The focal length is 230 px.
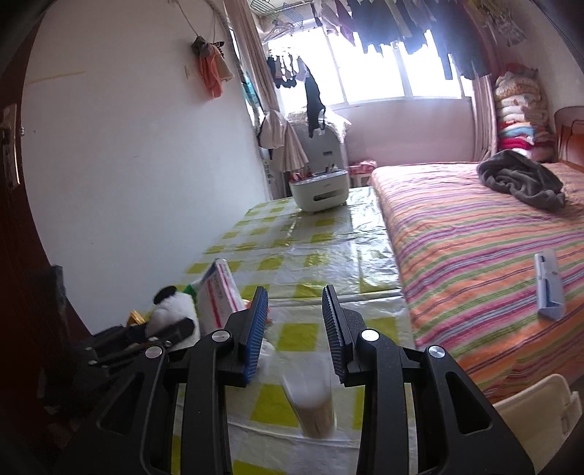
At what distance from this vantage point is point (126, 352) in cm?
11.7

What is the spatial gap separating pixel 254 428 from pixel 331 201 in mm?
702

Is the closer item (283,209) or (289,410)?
(289,410)

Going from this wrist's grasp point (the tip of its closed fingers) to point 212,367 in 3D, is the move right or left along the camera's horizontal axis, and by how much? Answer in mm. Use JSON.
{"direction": "left", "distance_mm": 28}

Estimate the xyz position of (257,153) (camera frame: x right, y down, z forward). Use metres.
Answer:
(-0.265, -0.631, 1.557)

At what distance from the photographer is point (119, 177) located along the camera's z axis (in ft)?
1.840

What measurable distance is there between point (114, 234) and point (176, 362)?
71.0cm

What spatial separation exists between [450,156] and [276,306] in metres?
2.752

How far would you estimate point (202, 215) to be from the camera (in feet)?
3.202

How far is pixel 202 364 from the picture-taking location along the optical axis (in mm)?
62

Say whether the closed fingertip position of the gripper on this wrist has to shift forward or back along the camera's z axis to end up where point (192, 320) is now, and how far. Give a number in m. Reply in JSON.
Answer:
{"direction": "forward", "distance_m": 0.055}

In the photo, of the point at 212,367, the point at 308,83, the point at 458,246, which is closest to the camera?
the point at 212,367

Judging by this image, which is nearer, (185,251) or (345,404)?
(345,404)

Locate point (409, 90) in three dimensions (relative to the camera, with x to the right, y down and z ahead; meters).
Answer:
(1.339, -1.726, 1.915)

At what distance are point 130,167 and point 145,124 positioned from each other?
19.6 centimetres

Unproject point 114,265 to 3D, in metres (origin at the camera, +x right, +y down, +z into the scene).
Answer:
(-0.559, 0.081, 0.535)

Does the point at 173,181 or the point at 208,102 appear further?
the point at 208,102

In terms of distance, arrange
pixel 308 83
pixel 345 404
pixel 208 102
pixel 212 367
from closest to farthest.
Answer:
pixel 212 367
pixel 345 404
pixel 208 102
pixel 308 83

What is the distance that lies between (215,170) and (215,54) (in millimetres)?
714

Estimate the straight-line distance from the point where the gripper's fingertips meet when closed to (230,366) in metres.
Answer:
0.066

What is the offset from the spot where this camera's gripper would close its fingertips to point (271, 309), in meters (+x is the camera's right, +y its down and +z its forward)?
(-0.039, 0.084, 0.244)

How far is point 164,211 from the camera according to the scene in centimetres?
75.8

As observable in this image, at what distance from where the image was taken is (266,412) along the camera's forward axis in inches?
7.76

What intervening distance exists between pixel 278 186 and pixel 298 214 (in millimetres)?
1172

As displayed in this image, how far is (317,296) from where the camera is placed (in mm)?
379

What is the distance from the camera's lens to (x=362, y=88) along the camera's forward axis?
2061 mm

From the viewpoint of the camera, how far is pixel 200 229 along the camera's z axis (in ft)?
3.139
